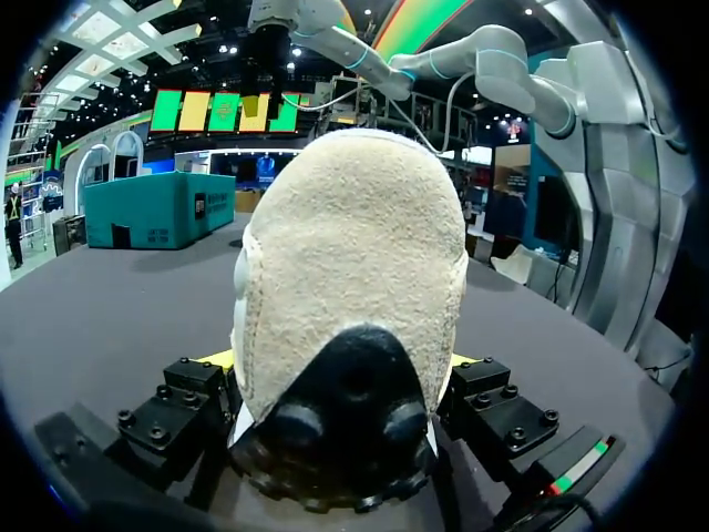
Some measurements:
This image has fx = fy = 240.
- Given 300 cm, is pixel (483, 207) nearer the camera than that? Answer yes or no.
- No.
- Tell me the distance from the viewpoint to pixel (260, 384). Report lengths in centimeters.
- 5.3 cm.
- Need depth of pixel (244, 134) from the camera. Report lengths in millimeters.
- 4593 mm.
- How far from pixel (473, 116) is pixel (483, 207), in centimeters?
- 251.1 cm.
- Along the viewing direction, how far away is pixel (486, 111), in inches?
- 128.7 in.
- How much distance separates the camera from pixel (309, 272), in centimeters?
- 5.5 cm.
